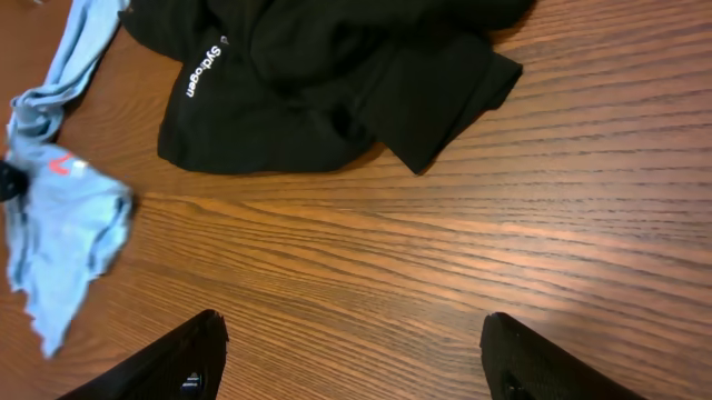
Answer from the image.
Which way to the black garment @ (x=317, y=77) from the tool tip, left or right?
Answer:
It's left for the black garment @ (x=317, y=77).
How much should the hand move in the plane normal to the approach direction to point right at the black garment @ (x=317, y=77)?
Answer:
Go 2.4 cm left and 4.6 cm up.
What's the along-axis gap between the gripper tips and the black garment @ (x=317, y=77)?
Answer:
Estimated 17.4 cm.
